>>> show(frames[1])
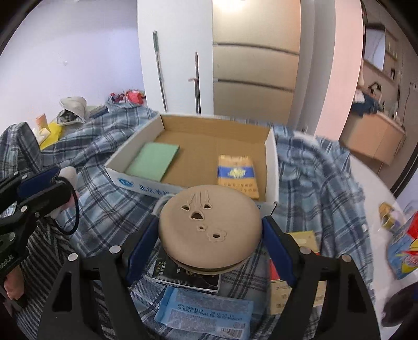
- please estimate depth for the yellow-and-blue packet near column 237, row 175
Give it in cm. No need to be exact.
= 22
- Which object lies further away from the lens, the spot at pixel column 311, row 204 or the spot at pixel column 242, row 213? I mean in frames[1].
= spot at pixel column 311, row 204
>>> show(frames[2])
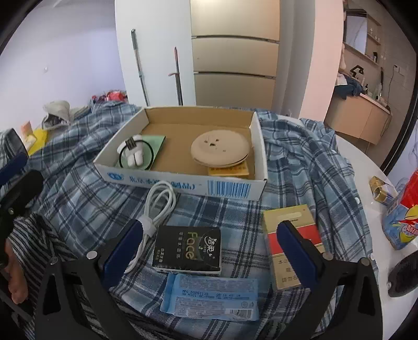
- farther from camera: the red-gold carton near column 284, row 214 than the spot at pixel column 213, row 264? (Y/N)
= Y
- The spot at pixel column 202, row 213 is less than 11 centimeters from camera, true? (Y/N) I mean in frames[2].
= N
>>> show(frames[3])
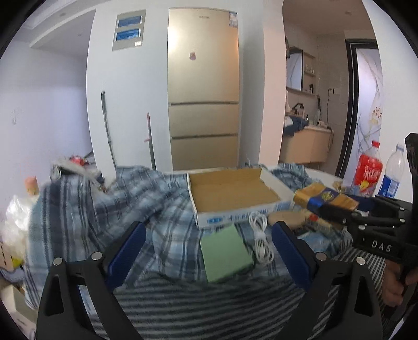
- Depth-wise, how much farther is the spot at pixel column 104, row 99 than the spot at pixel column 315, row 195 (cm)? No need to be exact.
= 108
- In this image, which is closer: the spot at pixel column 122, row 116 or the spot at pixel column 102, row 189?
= spot at pixel column 102, row 189
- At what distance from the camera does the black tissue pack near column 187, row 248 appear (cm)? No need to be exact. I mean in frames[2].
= 14
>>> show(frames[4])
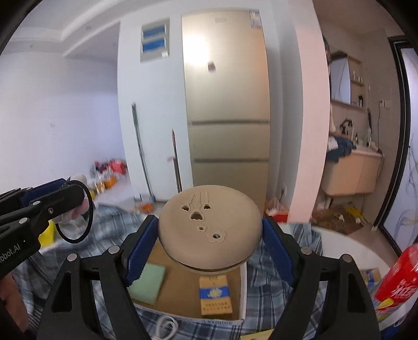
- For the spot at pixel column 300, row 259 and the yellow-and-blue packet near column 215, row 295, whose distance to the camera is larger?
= yellow-and-blue packet near column 215, row 295
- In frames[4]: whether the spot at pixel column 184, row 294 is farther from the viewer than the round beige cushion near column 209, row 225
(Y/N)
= Y
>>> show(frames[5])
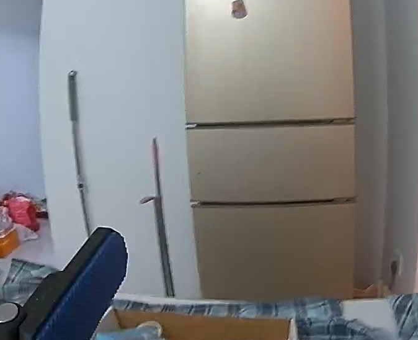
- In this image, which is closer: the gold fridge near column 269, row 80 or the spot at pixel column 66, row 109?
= gold fridge near column 269, row 80
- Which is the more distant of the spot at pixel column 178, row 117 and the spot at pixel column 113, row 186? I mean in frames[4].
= spot at pixel column 113, row 186
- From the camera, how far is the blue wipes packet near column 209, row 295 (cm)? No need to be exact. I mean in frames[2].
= 10
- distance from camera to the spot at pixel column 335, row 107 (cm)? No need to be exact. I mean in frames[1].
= 80
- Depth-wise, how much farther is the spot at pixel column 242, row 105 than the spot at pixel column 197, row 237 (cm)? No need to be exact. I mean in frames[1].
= 87
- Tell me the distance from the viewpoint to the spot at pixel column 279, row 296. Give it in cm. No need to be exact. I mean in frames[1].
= 10
